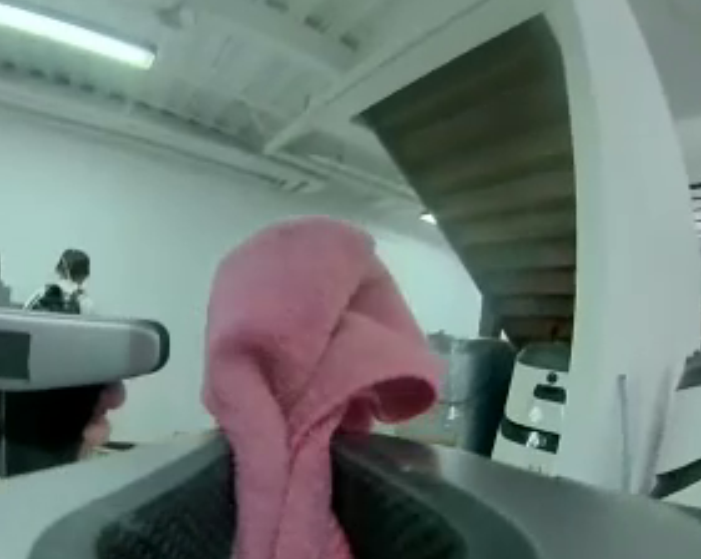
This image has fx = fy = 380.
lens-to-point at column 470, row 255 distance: 9.8 feet
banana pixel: banana not found
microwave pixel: not in view
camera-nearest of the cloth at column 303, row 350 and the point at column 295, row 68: the cloth at column 303, row 350
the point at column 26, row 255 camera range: 7.3 feet
